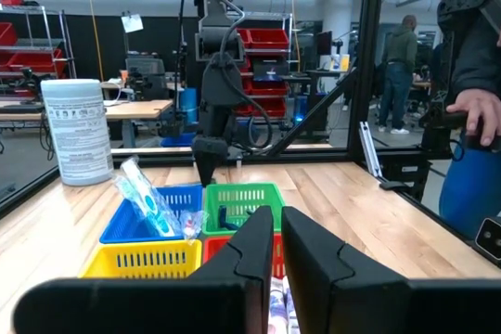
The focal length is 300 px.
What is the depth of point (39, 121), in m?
1.813
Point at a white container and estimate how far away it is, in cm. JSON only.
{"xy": [73, 97], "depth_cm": 57.3}
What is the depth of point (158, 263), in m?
0.334
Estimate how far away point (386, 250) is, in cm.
41.6
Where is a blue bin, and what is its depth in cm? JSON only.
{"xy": [127, 230], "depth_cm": 38.6}
